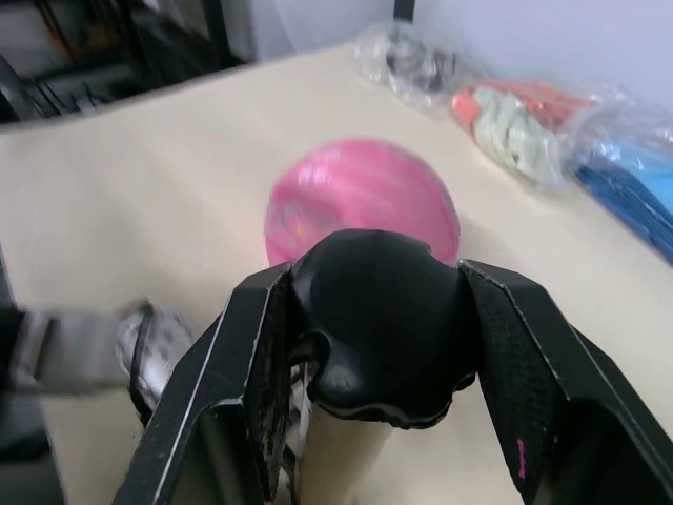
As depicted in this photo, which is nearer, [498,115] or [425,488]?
[425,488]

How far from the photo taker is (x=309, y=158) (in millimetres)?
365

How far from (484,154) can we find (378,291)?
0.607 meters

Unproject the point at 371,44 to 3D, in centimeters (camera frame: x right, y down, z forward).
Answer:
(6.6, -39.6, 78.7)

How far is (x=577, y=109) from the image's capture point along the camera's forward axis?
607 mm

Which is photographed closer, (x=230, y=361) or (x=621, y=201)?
(x=230, y=361)

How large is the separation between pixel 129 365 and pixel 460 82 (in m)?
0.686

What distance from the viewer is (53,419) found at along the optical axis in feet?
1.135

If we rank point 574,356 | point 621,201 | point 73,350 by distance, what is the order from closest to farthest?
1. point 574,356
2. point 73,350
3. point 621,201

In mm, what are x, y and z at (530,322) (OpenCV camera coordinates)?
(31, 11, 65)

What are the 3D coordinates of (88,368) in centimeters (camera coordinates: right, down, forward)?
(-17.8, 8.5, 29.0)

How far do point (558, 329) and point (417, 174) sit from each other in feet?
0.949

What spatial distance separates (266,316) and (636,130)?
27.39 inches

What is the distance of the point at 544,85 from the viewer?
66.8 centimetres

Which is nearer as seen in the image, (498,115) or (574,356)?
(574,356)

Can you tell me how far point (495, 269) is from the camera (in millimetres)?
83

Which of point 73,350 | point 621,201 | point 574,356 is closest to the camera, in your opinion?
point 574,356

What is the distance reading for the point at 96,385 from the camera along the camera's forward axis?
0.965 feet

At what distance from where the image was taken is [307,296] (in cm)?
8.1

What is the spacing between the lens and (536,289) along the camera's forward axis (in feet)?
0.235

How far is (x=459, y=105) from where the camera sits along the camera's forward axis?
673 millimetres

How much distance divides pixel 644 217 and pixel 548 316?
56.0 cm

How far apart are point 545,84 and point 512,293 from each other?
73.3 centimetres
